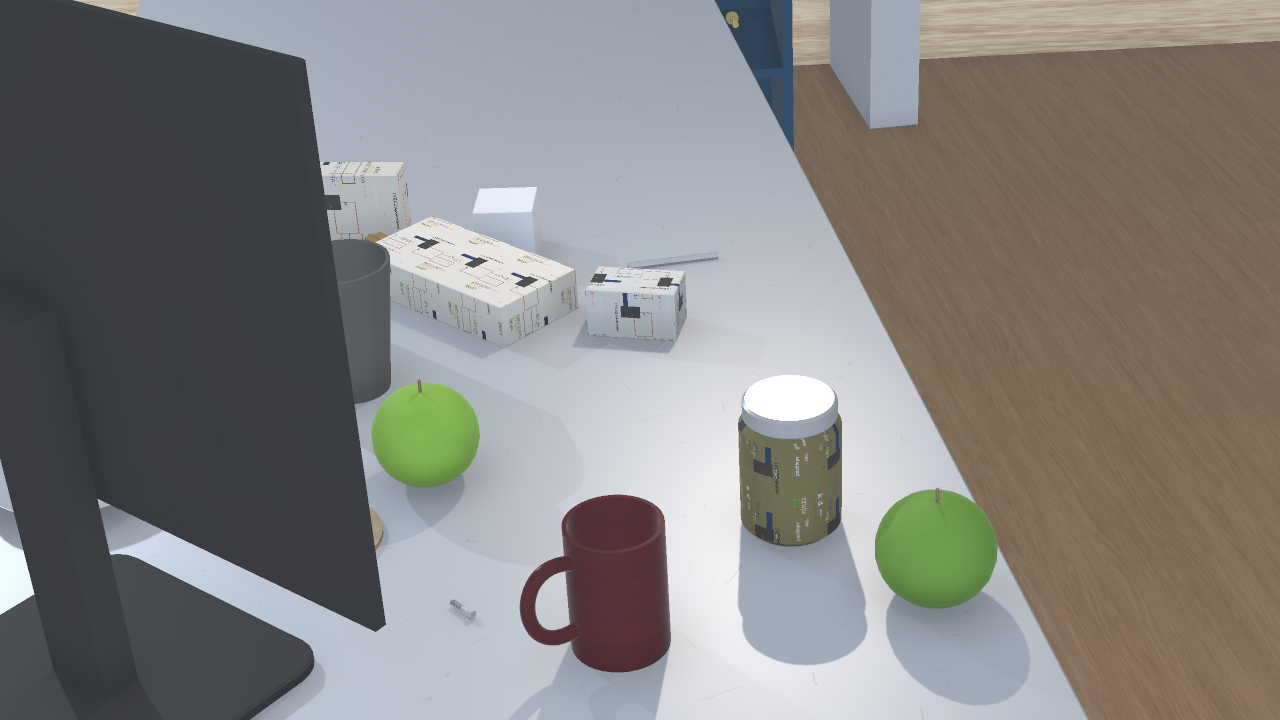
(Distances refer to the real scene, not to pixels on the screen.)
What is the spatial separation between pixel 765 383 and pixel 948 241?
6.686 ft

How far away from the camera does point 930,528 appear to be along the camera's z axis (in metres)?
1.22

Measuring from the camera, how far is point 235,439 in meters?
1.03

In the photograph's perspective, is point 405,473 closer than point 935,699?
No

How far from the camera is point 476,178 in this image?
1.92 meters

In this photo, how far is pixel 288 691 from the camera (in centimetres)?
121.5

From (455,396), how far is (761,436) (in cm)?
24.7

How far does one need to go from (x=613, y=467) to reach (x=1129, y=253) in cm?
200.2

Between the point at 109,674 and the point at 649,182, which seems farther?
the point at 649,182

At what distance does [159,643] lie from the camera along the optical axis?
125.3cm

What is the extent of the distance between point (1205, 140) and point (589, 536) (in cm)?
269.1

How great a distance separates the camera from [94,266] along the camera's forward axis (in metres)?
1.05

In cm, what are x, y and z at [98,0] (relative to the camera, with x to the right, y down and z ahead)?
(-114.2, -75.8, 400.1)

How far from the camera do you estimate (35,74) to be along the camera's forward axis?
100.3 cm

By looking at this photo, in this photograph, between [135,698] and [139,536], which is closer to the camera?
[135,698]

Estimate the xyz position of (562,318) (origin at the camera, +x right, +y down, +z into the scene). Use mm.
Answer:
(-67, -36, 1648)

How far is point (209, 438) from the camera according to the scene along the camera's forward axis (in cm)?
104.8
